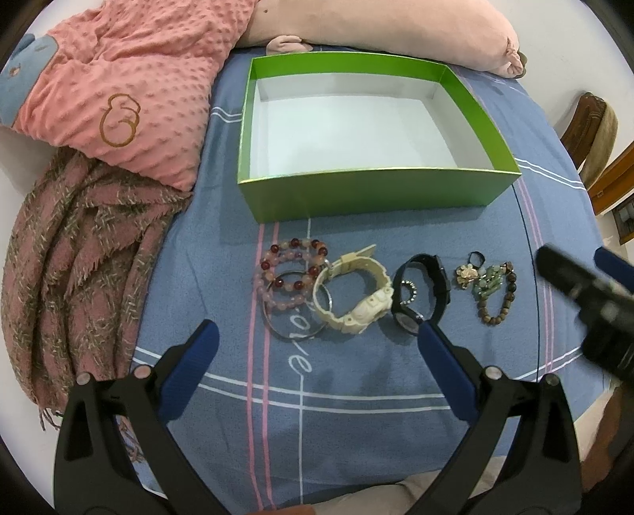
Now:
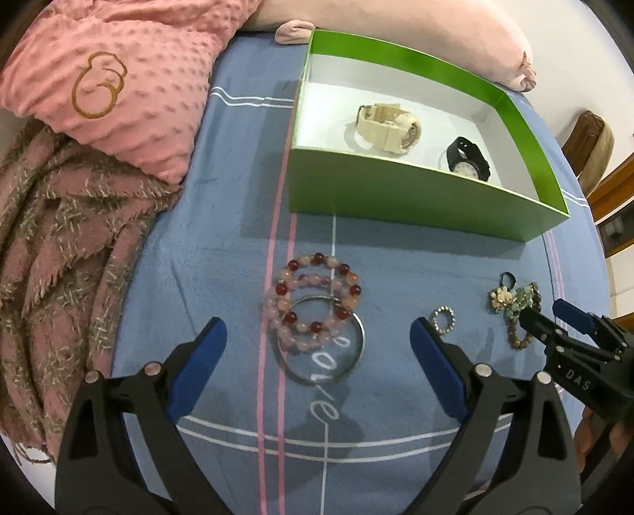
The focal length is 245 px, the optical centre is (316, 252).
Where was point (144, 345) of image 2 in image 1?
[164, 315]
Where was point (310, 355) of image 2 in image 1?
[289, 317]
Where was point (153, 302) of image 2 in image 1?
[172, 281]
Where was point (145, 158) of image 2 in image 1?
[162, 173]
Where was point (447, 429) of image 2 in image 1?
[414, 393]
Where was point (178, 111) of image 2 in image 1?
[184, 134]
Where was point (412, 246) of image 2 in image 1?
[376, 230]
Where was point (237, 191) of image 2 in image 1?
[235, 194]
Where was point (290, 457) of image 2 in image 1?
[272, 405]
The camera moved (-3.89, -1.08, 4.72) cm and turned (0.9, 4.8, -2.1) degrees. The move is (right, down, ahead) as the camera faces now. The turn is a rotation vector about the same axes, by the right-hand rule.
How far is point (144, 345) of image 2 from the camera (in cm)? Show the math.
Same point in image 1: (164, 315)
Lens distortion: too large to triangulate
Estimated depth ≈ 13.9 cm
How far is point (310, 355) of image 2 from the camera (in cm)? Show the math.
Same point in image 1: (289, 317)
Lens distortion: too large to triangulate
Estimated depth ≈ 15.4 cm
